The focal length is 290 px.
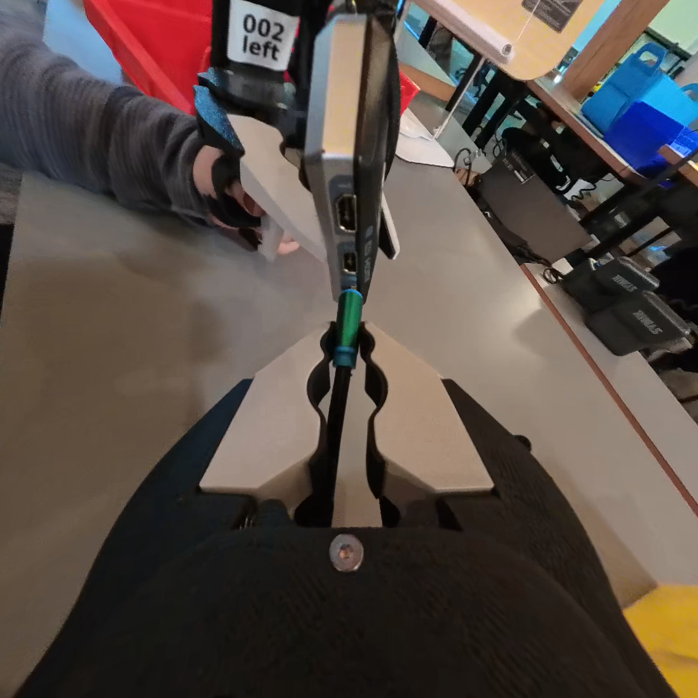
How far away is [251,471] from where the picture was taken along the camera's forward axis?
0.068 meters

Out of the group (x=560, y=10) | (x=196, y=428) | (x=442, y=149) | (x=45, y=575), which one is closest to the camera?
(x=196, y=428)

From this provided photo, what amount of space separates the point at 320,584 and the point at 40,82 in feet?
1.063

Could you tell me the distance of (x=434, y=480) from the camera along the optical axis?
65 millimetres

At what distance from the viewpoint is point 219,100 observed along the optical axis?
16.2cm

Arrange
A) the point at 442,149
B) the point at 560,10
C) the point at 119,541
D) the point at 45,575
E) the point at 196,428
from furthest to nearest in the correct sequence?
the point at 442,149 > the point at 560,10 > the point at 45,575 > the point at 196,428 > the point at 119,541

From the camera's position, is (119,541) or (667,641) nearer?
(119,541)

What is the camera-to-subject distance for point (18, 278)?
7.30 inches

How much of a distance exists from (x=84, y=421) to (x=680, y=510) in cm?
56.4

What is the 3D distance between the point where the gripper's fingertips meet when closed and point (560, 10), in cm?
60.3

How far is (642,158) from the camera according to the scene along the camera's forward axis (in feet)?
4.302

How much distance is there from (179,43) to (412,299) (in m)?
0.412

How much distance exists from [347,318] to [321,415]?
0.050 meters

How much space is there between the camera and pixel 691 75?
2453 millimetres

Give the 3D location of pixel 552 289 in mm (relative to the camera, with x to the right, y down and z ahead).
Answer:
(334, -97, 481)

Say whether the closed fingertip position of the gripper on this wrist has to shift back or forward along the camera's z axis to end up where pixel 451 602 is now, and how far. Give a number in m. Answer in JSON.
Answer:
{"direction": "back", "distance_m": 0.109}

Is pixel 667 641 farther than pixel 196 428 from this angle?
Yes

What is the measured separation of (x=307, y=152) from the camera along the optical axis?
0.242 ft

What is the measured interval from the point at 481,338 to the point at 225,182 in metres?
0.299

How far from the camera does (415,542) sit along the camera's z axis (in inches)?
2.02

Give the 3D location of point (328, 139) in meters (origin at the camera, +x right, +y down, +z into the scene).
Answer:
(-0.005, -0.050, 0.070)

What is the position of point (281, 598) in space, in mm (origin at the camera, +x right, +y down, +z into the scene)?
(-10, 38, 45)

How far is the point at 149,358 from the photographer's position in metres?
0.192

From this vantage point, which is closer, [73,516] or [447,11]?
[73,516]

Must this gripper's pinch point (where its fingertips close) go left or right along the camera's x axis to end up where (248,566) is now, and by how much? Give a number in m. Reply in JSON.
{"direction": "left", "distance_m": 0.016}

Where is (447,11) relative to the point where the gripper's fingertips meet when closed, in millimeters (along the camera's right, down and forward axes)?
(142, -472, 268)

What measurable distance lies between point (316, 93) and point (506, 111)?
2.694 metres
